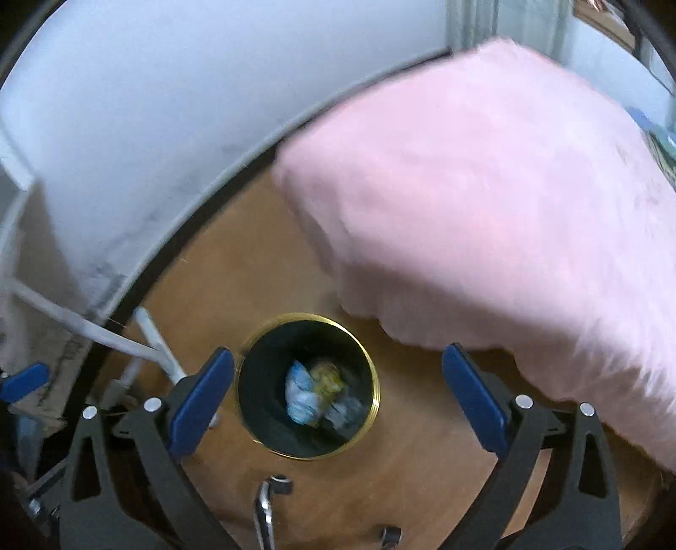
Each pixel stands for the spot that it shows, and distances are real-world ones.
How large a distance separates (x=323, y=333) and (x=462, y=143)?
421 mm

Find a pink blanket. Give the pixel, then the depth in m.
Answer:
[507, 212], 0.279 m

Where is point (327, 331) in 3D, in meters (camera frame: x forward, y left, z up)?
(0.468, 0.022, -0.098)

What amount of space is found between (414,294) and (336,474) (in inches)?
19.96

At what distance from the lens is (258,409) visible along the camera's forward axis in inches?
16.91

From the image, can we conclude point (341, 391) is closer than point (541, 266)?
No

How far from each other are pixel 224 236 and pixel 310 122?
0.657 meters

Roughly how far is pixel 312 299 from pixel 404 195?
18.36 inches

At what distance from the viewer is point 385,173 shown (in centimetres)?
32.9

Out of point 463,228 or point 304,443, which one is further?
point 304,443

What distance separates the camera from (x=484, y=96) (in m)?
0.437

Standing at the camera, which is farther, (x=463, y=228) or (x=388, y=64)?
(x=388, y=64)

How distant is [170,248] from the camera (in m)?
0.815

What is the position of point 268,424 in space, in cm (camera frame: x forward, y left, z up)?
(42.7, 13.6, -27.9)

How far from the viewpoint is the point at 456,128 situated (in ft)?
1.218

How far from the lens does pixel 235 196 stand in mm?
953

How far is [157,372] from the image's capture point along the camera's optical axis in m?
0.664

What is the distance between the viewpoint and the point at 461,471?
1.491ft
